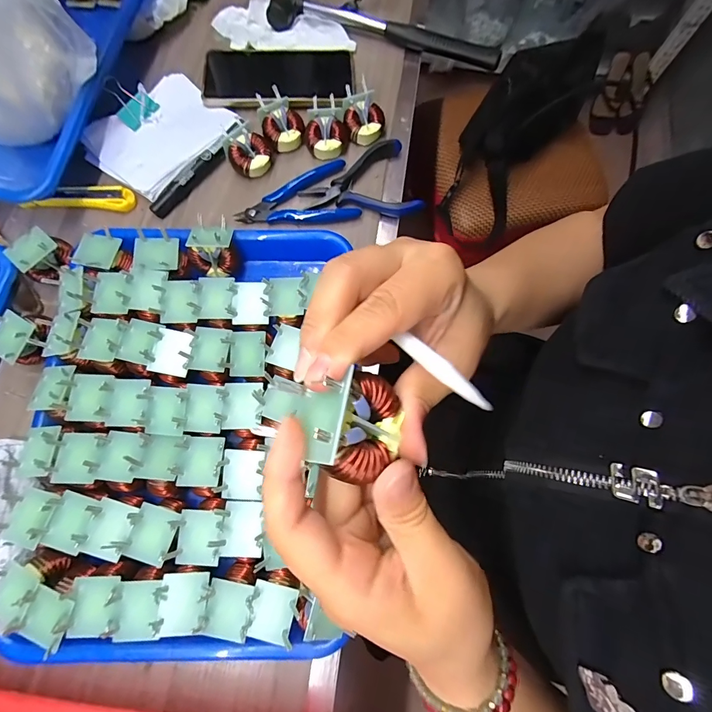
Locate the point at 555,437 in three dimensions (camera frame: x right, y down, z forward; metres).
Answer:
(0.102, 0.042, 0.192)

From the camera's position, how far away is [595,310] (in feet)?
0.649

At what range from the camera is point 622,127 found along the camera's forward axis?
1316 mm

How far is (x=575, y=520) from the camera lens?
171mm

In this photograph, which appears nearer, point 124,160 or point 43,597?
point 43,597

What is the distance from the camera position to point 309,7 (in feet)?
1.430

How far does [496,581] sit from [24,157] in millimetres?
582

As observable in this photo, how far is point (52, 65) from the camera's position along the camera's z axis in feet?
1.093

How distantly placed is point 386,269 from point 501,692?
0.186 metres

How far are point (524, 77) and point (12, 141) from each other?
65.4 centimetres

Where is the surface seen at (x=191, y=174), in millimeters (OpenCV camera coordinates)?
(-164, -180, 373)

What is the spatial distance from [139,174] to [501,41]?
136.5 cm

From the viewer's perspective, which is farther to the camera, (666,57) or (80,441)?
(666,57)

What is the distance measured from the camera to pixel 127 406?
280 millimetres

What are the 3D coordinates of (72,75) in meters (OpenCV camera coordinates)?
(-0.254, -0.250, 0.335)

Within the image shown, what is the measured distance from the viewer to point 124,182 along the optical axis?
0.374 m

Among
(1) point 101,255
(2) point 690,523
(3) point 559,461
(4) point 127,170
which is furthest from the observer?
(4) point 127,170

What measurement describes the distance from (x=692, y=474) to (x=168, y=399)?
311 mm

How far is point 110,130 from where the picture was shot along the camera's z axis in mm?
384

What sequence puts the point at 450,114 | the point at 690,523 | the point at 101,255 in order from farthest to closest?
the point at 450,114 > the point at 101,255 > the point at 690,523

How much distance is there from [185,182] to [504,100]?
50.2 cm

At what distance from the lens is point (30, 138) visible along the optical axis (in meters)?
0.343

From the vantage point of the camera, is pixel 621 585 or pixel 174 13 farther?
pixel 174 13
